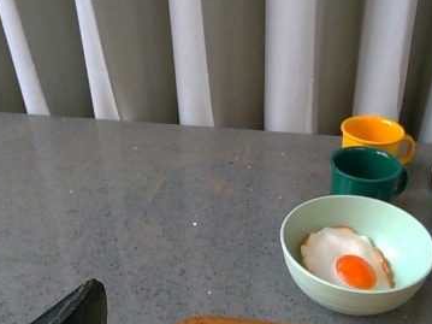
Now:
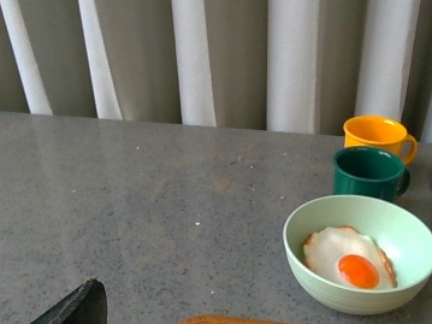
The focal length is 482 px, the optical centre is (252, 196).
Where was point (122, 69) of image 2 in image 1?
[119, 69]
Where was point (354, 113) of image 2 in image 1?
[352, 113]
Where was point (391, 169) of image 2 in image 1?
[389, 169]
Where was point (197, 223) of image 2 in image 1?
[195, 223]
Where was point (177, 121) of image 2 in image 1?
[175, 121]
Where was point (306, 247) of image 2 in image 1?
[303, 247]
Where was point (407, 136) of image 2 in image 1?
[404, 136]
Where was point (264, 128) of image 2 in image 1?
[261, 128]
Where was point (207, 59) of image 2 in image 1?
[204, 59]
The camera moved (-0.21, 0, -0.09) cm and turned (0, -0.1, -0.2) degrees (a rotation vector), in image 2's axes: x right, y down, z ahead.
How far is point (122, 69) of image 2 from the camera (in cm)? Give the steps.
Same point in image 1: (119, 69)
Lens distortion: small
Corrected for the turn = (119, 69) rotated by (0, 0.1, 0.2) degrees = (120, 69)
Disparity in x = 120 - 122 = -2 px, too small to triangulate
Depth: about 67.6 cm
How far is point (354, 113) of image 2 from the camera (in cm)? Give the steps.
Same point in image 1: (352, 113)
Lens distortion: small
Corrected for the turn = (352, 113) rotated by (0, 0.1, 0.2) degrees = (353, 113)
Disparity in x = 353 - 354 = -1 px, too small to triangulate
Depth: about 71.3 cm
